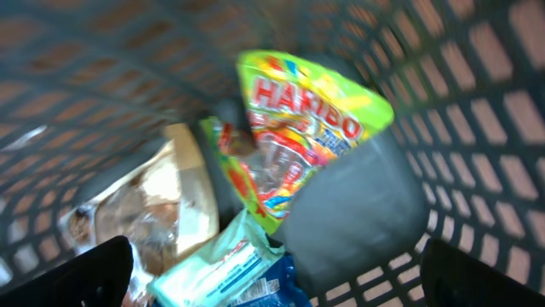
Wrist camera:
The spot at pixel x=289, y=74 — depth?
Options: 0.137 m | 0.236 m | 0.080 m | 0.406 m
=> 0.236 m
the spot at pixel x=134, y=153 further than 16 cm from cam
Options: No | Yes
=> Yes
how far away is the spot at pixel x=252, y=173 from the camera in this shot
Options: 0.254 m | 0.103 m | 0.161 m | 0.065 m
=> 0.254 m
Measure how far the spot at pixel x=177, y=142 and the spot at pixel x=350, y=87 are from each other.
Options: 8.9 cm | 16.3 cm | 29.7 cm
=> 16.3 cm
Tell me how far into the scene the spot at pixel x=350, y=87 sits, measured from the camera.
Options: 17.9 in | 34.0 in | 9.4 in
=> 9.4 in
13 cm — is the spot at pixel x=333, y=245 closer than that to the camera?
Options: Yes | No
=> No
